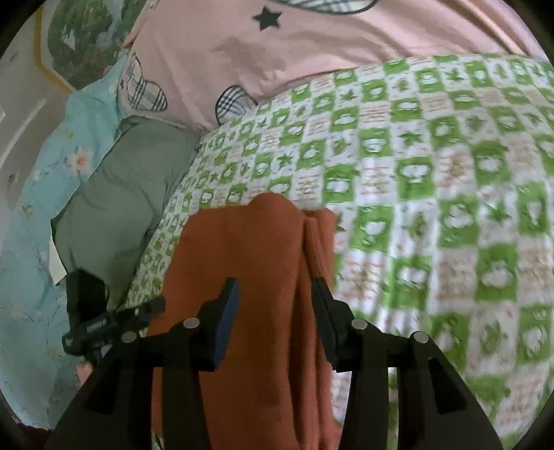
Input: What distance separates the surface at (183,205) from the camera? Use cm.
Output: 43.3cm.
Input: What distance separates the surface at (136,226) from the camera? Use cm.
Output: 45.6cm.
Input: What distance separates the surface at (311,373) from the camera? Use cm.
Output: 11.5cm.
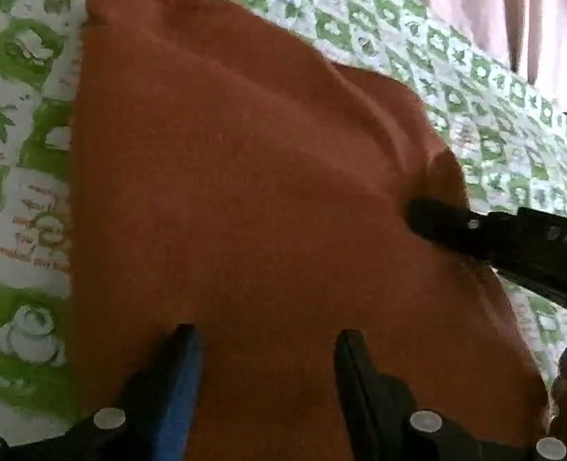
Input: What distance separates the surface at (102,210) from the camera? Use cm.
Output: 13.1cm.
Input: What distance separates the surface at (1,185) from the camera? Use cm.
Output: 14.3cm.
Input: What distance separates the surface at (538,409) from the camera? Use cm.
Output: 18.6cm.
